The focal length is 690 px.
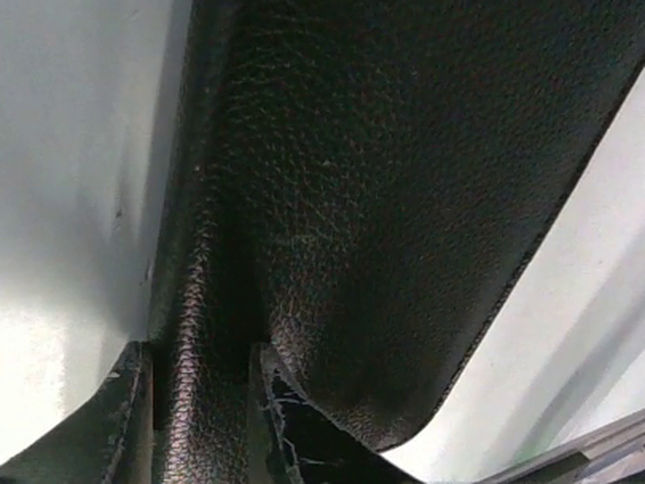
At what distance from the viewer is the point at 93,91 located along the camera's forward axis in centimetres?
10.8

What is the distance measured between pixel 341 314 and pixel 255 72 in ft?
0.24

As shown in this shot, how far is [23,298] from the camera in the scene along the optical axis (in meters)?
0.12

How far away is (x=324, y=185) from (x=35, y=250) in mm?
58

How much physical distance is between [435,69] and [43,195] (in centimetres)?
7.9

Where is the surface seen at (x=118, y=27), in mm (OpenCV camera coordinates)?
(-32, -34, 105)

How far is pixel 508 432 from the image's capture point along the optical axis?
0.39 metres

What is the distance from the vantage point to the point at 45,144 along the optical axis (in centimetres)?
10.8

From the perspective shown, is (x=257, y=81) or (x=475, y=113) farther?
(x=475, y=113)

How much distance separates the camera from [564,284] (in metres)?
0.30

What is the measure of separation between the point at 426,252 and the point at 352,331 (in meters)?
0.03

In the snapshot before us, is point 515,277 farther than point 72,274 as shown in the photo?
Yes

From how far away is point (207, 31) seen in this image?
109 millimetres

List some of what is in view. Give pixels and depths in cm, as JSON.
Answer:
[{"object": "black case", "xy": [394, 134], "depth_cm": 14.5}]

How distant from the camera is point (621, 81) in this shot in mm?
191

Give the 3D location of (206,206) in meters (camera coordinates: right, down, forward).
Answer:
(-0.021, -0.006, 0.124)

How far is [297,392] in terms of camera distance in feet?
0.37

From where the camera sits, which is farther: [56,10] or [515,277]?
[515,277]
